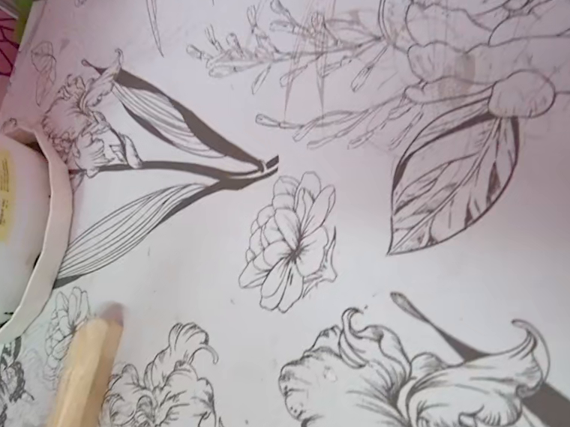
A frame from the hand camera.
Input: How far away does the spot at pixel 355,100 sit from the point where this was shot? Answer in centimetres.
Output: 25.4 centimetres.
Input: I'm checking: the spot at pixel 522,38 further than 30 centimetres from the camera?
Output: No.
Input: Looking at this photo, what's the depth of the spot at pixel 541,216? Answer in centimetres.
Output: 19.4 centimetres.
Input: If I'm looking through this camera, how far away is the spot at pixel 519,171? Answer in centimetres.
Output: 20.3 centimetres.
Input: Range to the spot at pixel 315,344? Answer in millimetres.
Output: 228 millimetres.
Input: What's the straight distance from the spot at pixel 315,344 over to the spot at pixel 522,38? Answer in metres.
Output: 0.147 metres.
